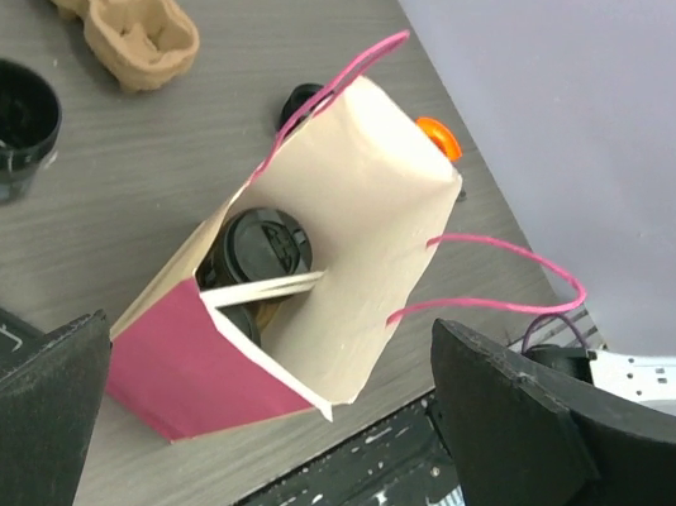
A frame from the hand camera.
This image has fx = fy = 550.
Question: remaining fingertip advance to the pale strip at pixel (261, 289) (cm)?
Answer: Looks like 16.0 cm.

